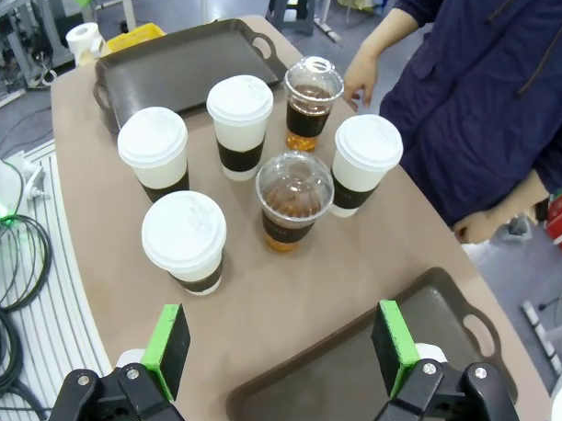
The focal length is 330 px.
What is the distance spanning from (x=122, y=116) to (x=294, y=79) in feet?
1.185

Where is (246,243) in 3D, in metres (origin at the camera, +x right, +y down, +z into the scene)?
(-0.053, 0.049, 0.502)

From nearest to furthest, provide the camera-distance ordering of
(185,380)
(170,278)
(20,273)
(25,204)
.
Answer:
1. (185,380)
2. (170,278)
3. (20,273)
4. (25,204)

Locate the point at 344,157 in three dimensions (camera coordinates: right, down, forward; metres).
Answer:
(0.079, -0.066, 0.408)

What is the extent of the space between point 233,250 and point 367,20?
2.826 m

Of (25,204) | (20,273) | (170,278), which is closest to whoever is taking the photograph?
(170,278)

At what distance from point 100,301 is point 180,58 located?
1.841 ft

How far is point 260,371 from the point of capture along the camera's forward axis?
1.358 ft

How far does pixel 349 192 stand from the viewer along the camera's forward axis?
1.529 feet

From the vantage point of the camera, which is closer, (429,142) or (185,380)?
(185,380)

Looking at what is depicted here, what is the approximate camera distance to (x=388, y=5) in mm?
2754

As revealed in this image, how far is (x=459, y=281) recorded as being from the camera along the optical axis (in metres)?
0.504

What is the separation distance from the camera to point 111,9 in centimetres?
230.1

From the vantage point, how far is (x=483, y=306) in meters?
0.486

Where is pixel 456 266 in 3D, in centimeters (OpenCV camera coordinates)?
(30.5, 9.5, 51.8)

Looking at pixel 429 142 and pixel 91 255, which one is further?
pixel 429 142

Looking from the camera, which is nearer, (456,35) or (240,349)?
(240,349)

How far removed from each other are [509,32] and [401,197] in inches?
13.78

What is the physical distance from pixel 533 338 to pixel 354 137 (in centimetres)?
179.6

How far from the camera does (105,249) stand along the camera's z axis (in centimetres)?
47.1

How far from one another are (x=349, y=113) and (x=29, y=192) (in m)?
0.745

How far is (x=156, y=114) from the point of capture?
392mm

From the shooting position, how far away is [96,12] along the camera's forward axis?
2235 millimetres
